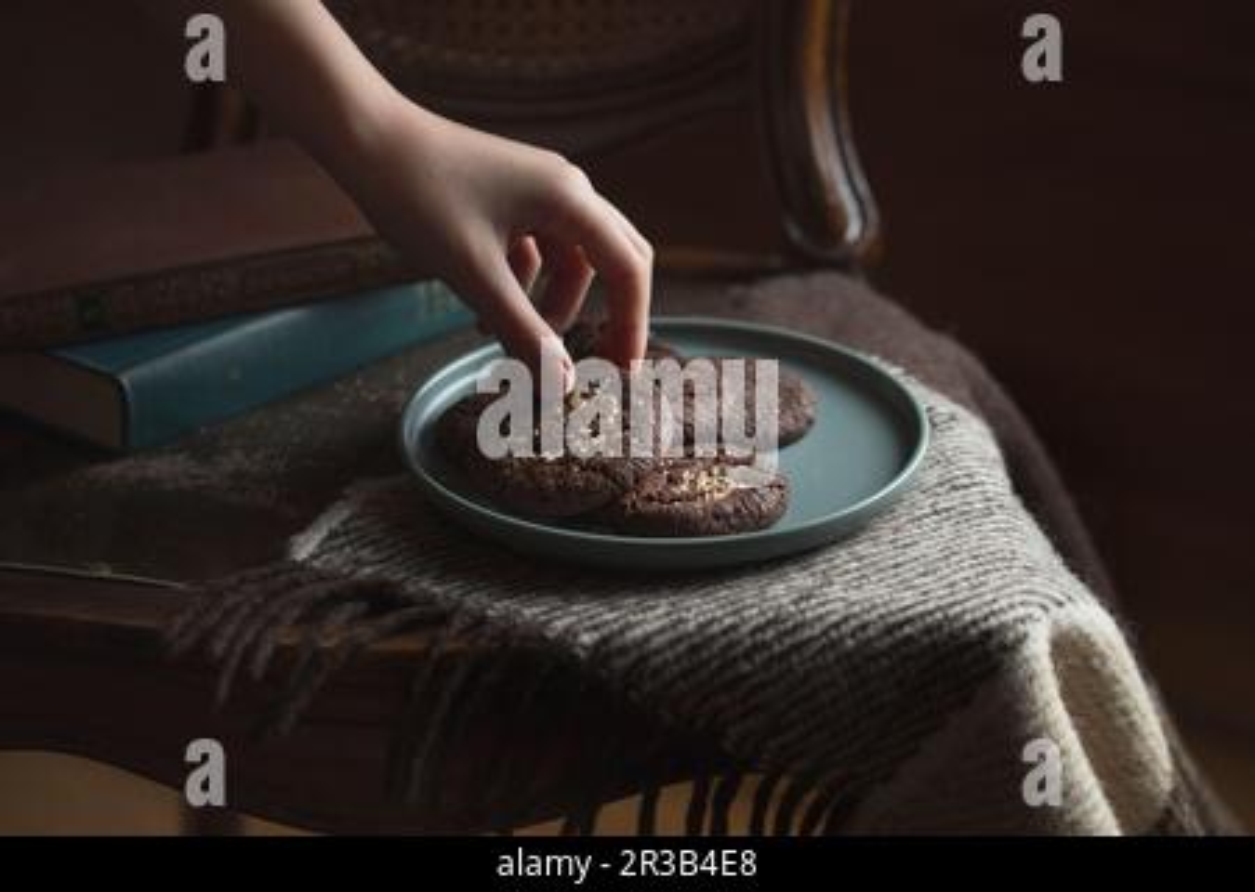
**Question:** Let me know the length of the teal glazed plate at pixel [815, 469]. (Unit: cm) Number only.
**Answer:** 21

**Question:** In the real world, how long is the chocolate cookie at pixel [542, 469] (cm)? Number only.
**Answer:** 8

